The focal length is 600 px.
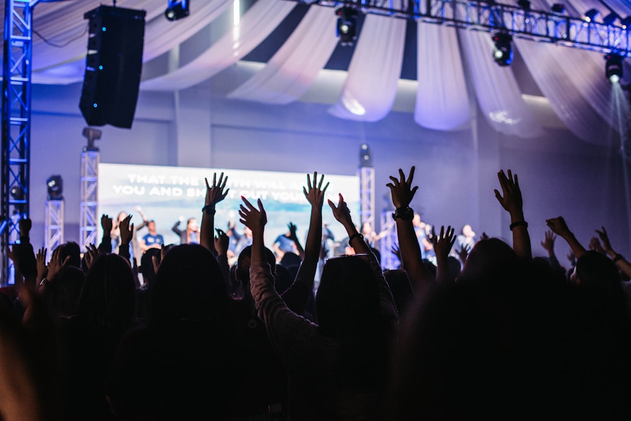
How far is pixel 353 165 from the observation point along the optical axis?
492 inches

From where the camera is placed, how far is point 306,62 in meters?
9.81

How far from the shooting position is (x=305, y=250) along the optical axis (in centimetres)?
224

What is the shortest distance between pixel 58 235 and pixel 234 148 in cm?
393

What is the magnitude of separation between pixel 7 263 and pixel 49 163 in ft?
16.3

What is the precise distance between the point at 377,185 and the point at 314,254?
10312 millimetres

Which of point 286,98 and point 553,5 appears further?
point 286,98

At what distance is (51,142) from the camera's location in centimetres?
1018

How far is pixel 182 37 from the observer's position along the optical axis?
888cm

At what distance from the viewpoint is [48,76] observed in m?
8.69

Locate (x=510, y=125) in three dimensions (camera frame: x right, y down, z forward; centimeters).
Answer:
(353, -154, 1095)

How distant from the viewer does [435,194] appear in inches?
508

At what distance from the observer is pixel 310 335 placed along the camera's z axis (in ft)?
5.22

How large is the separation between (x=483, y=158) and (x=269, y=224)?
16.6ft

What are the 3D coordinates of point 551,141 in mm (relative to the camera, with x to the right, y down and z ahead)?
(5420, -1577, 13859)

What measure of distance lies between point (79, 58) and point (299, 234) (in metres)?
4.41

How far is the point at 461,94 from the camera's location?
10.9 metres

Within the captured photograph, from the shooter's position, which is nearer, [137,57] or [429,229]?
[137,57]

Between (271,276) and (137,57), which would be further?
(137,57)

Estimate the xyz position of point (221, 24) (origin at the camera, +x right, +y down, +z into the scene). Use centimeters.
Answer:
(-162, -320, 1038)

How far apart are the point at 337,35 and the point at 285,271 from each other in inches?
211

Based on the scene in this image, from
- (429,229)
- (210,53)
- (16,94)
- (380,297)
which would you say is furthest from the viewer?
(429,229)

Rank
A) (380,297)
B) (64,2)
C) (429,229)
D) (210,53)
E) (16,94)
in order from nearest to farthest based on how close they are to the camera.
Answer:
(380,297)
(16,94)
(64,2)
(210,53)
(429,229)
